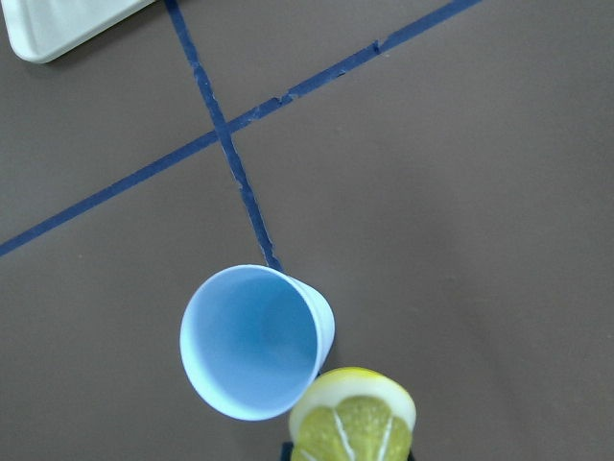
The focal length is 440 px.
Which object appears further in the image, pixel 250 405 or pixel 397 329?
pixel 397 329

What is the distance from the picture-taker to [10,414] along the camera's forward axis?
361 millimetres

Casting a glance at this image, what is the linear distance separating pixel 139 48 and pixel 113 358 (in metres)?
0.251

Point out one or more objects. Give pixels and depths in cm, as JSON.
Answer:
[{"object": "cup", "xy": [255, 341], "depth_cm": 29.9}]

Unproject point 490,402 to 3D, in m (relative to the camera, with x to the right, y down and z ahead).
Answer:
(0.111, 0.105, 0.269)

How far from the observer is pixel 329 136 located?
0.314 m

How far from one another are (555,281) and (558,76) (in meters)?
0.129

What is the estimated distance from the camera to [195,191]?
0.338 m

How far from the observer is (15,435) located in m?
0.357

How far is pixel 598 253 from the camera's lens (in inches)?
10.33

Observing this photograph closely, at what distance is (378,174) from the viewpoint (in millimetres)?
302

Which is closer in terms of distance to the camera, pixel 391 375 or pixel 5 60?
pixel 391 375

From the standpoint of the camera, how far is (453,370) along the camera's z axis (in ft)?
0.906

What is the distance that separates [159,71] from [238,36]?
0.071 metres

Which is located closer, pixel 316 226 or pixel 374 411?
pixel 374 411

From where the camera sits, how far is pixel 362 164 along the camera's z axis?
0.306m

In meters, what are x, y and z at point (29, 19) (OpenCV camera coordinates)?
(-0.255, -0.191, 0.402)
